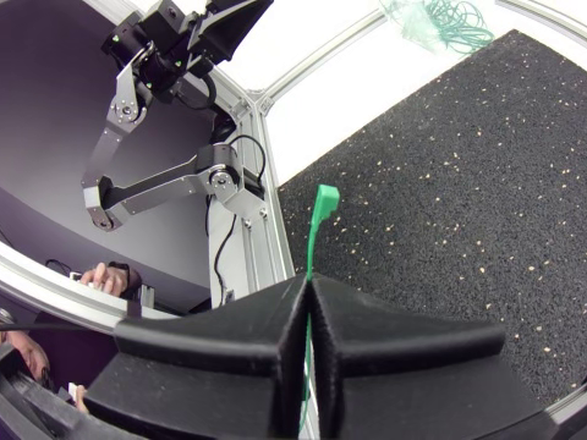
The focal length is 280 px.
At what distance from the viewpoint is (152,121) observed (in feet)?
5.465

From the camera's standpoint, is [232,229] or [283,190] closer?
[283,190]

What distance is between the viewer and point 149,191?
0.437 metres

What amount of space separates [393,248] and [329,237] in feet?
0.344

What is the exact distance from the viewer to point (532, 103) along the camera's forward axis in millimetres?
257

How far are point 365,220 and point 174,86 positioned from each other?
12.52 inches

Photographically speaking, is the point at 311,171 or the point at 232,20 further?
the point at 311,171

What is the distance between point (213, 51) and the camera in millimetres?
241

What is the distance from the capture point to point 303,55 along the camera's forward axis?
69.3 cm

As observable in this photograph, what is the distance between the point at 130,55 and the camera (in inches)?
9.78

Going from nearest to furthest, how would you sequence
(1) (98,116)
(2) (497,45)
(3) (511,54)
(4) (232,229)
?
(3) (511,54) < (2) (497,45) < (4) (232,229) < (1) (98,116)

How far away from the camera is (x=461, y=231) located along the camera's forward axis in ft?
0.928

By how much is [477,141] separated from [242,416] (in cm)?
39.9

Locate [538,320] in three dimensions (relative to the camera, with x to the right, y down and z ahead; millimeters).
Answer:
(243, 108, 184)

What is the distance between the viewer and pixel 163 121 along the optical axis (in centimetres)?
173.7

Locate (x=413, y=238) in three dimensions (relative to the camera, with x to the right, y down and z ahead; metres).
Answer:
(0.149, 0.025, 0.323)

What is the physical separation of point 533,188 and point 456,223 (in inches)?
4.34

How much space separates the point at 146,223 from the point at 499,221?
5.369ft

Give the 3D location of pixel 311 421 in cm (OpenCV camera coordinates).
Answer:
(1.7, 25.0, 27.8)

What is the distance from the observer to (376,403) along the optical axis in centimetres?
3.0

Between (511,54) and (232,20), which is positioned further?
(511,54)

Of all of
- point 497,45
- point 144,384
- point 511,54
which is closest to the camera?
point 144,384

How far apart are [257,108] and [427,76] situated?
0.471 metres
